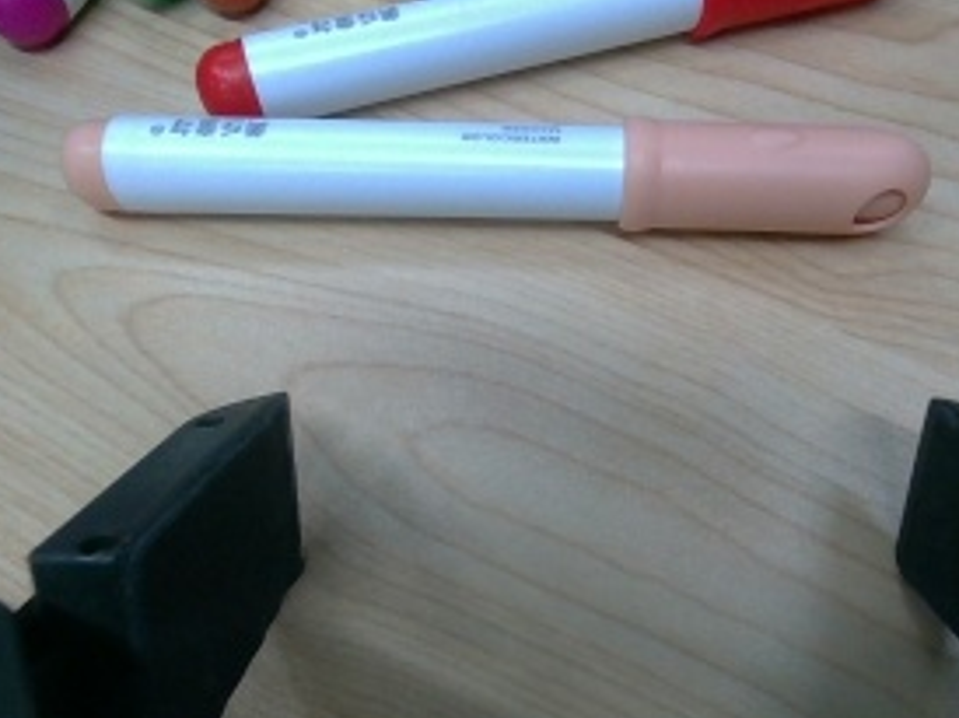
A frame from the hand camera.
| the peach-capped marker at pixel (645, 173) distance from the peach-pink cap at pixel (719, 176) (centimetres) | 1.1 |
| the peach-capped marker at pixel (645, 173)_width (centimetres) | 1.4 |
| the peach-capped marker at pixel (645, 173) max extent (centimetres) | 13.4 |
